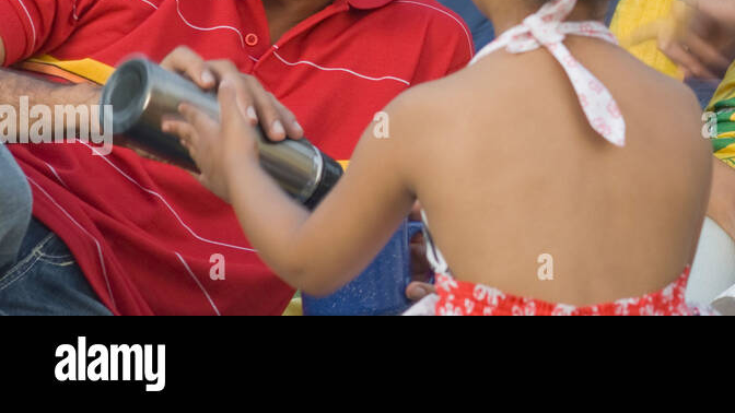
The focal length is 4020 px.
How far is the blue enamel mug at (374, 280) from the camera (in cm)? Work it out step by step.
Edge pixels: (301, 314), (421, 228)
Real span ~ 11.9 cm
Span in the image = sqrt((421 - 301)**2 + (314 - 228)**2) = 148 px
Distance from the camera = focal length * real span / span in the image = 4020 * 11.9 / 148 = 323.2 cm
